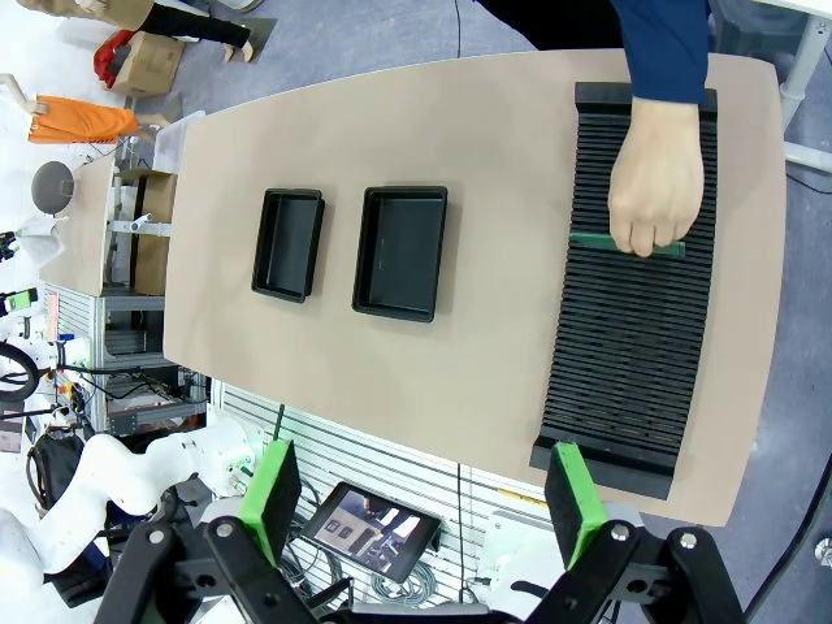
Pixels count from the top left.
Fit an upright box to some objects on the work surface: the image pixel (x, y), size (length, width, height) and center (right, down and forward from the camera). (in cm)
black plastic tray: [397, 274]; [18.8, 12.8, 2.2]; [-2.3, -8.7, 67.7] cm

